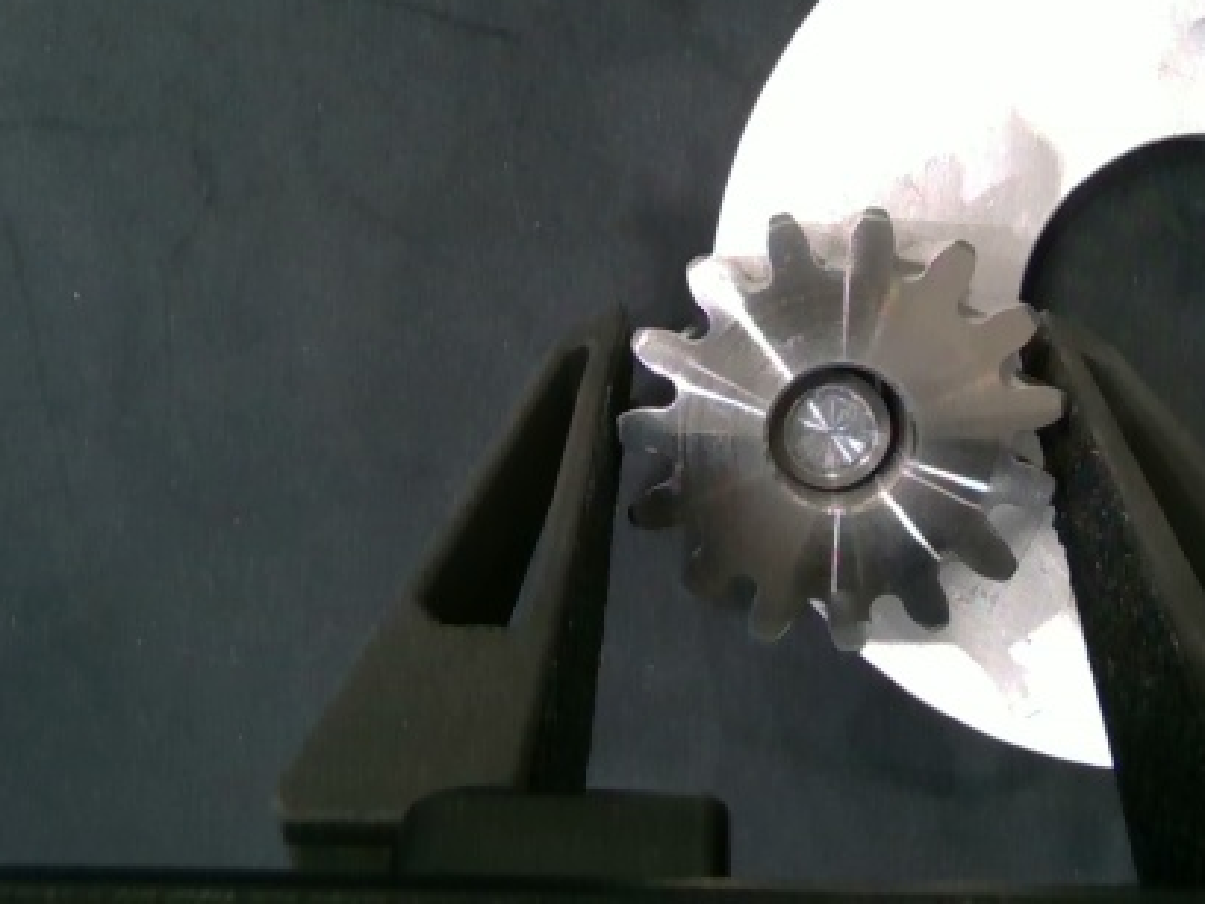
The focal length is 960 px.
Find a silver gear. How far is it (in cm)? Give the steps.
Position in the image: (855, 404)
Endpoints: (818, 599), (863, 213)
Size in pixels = √((863 − 818)² + (599 − 213)²) = 389 px
True size ≈ 4.3 cm
Depth = focal length × true size / size in pixels = 960 × 4.3 / 389 = 10.6 cm
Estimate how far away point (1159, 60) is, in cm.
13.2
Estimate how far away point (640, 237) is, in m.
0.142
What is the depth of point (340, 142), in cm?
14.2
